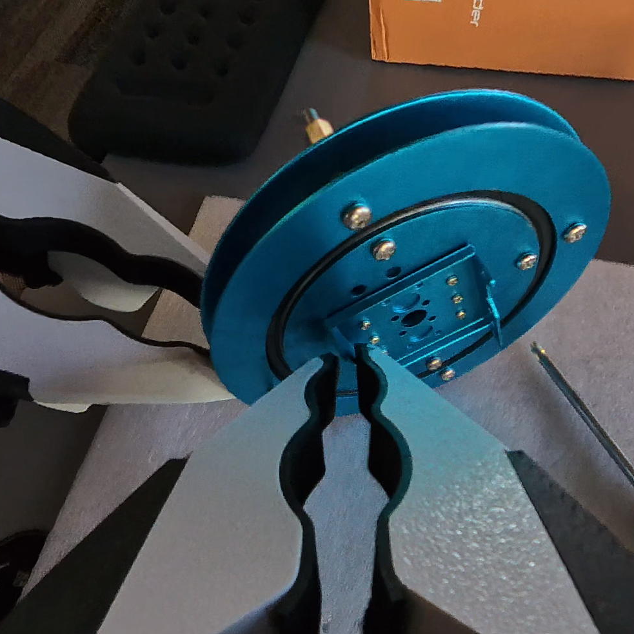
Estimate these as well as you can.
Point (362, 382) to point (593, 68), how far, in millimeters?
Around 269 millimeters, point to point.

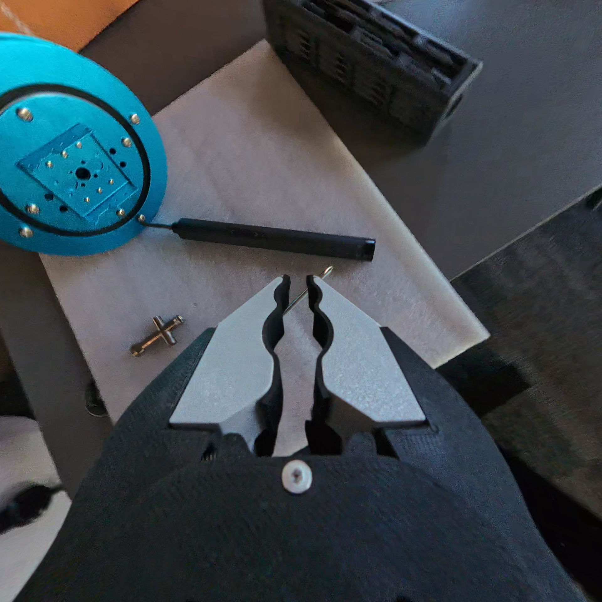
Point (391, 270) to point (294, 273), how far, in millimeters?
Around 73 millimeters, point to point.

